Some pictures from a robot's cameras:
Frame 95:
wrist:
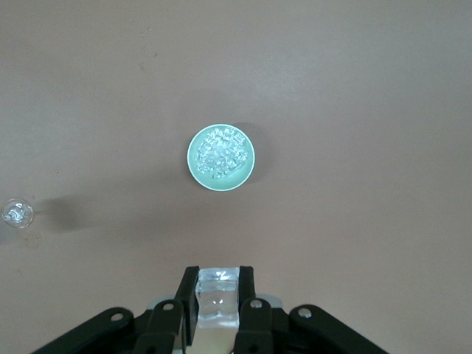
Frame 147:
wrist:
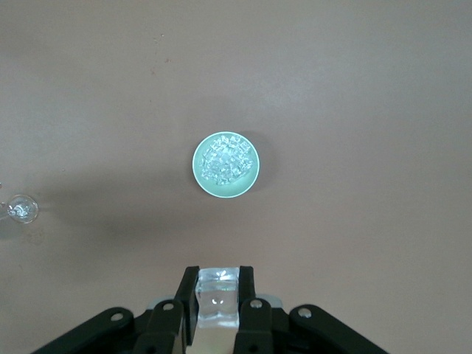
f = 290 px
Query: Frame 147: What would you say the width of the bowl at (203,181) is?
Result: About 0.138 metres.
